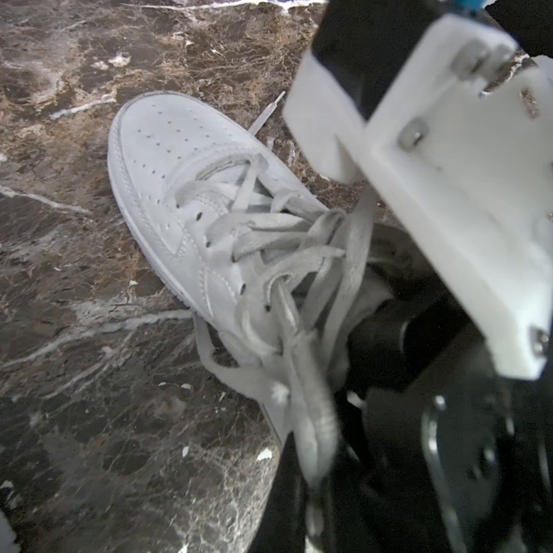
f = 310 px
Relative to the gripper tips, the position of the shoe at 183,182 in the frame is higher.
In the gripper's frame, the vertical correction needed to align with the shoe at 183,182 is 5.5 centimeters up.
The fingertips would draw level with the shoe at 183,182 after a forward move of 8.6 centimeters.
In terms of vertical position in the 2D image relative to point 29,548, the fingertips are further up.
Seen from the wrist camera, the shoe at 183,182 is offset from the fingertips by 5.9 centimeters left.
